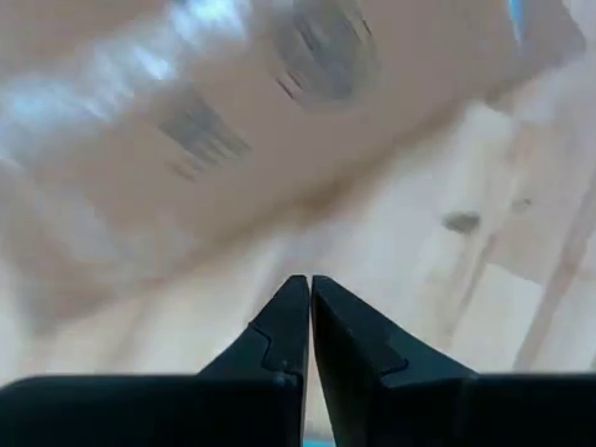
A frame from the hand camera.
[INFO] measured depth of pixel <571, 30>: 31.4 cm
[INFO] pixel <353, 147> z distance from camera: 30.9 cm
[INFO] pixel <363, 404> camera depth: 6.6 cm
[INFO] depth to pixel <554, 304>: 29.3 cm
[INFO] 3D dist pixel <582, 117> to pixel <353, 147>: 17.0 cm
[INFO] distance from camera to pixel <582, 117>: 30.6 cm
